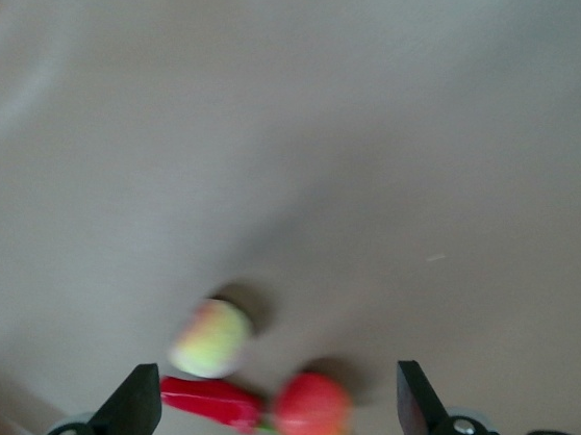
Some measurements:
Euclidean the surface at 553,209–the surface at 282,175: 24.1 cm.
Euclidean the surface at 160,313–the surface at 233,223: 15.0 cm.
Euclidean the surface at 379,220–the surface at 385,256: 3.8 cm.
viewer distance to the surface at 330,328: 42.5 cm.
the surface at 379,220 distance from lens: 37.4 cm.
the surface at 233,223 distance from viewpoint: 40.6 cm.
